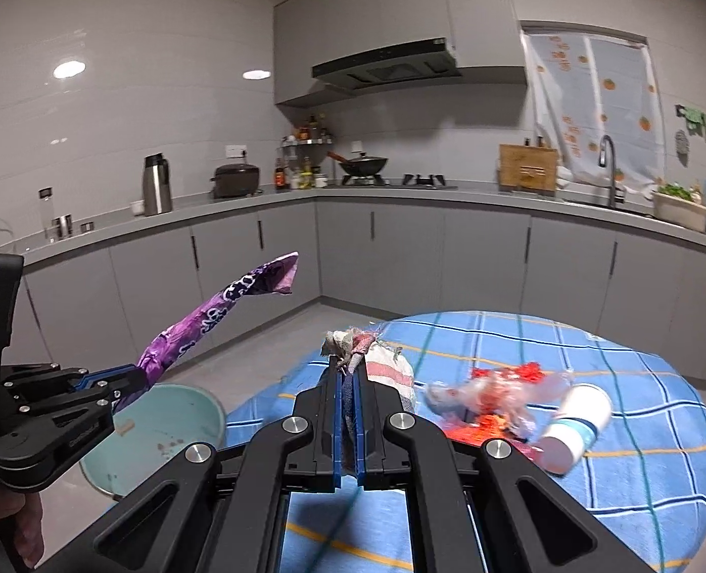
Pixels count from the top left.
The point at (514, 113) is at a depth of 152 centimeters.
The depth of the bin located at (169, 423) minus the depth of the wrapper located at (214, 315) comes out to 19 centimeters.
The depth offset of the point at (363, 316) relative to the tipped white cup located at (575, 426) is 171 centimeters.
The distance of the crumpled rag located at (386, 363) from the wrapper located at (214, 315) is about 14 centimeters.
For the crumpled rag located at (386, 363) versus the point at (98, 376), closer to the camera is the crumpled rag located at (386, 363).
